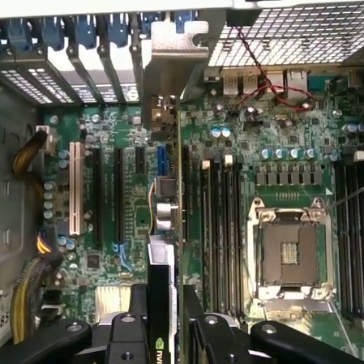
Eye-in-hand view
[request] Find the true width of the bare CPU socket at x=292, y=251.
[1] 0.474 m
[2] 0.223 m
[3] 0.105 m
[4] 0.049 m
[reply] 4
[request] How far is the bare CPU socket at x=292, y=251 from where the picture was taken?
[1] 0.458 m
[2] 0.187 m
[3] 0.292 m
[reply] 3
